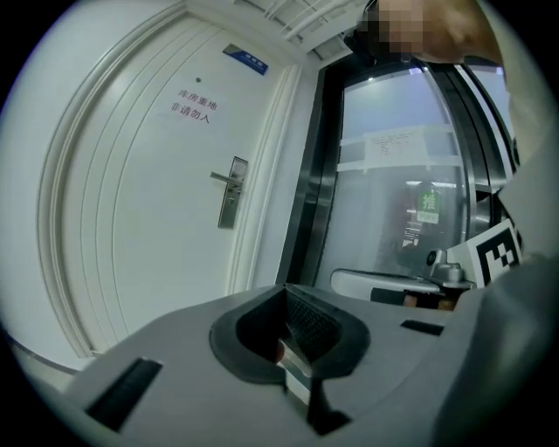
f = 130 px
Need to know if point (x=235, y=242) is further from the camera than point (x=345, y=150).
no
Need to know if point (x=307, y=282) is further from the camera than point (x=217, y=115).
yes
Need to know if point (x=227, y=277) is further from the camera than point (x=321, y=171).
no
